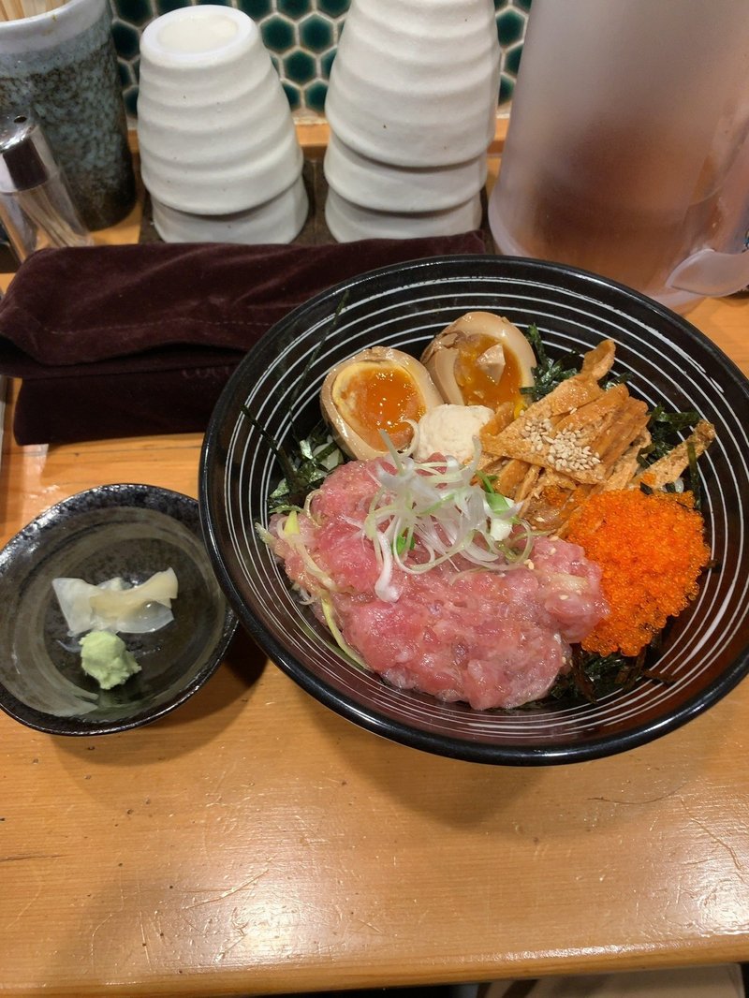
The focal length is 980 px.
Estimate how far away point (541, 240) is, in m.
0.495
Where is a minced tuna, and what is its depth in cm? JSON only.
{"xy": [445, 606], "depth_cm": 34.9}
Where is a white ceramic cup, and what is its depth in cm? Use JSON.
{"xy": [402, 182], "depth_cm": 47.2}
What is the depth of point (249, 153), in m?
0.466
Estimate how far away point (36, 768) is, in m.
0.381
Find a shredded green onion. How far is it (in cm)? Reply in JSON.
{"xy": [439, 519], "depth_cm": 36.7}
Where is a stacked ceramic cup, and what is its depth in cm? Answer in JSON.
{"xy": [215, 132], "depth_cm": 45.6}
